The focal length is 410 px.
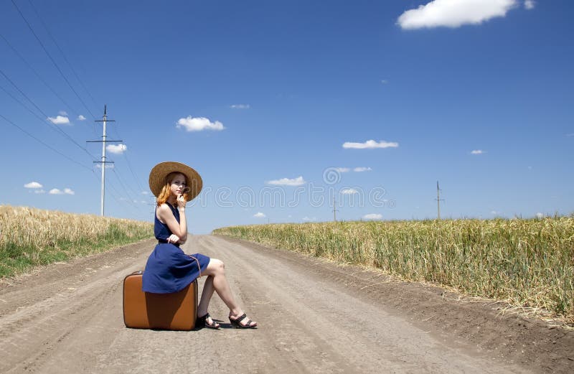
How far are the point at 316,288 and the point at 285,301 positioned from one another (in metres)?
1.86

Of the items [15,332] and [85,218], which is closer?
[15,332]

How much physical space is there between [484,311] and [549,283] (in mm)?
1221

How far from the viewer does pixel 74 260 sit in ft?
49.8

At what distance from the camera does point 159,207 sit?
17.0 ft

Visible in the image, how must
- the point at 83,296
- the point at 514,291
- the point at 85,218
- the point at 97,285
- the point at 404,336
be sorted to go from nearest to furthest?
the point at 404,336 < the point at 514,291 < the point at 83,296 < the point at 97,285 < the point at 85,218

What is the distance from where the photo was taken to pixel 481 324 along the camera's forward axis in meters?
5.61

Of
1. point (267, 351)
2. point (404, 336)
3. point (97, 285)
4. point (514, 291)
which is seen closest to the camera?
point (267, 351)

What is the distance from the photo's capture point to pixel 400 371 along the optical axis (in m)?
3.88

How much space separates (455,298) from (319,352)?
3720 mm

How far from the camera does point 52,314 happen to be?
6043 mm

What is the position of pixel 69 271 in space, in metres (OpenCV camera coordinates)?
(-6.40, 2.49, 11.92)

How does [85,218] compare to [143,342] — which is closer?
[143,342]

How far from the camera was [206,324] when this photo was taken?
548 centimetres

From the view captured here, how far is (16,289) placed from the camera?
28.9ft

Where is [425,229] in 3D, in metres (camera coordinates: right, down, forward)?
(3.63, 1.11, 10.68)

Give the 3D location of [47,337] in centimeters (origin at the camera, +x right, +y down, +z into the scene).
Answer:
(-282, 178, 479)

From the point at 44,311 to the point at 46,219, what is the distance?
15117mm

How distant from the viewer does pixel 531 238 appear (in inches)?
293

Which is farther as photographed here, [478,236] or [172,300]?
[478,236]

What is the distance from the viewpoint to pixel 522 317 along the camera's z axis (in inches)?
215

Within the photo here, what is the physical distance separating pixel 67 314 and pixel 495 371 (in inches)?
226

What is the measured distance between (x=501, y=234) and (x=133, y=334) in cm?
697
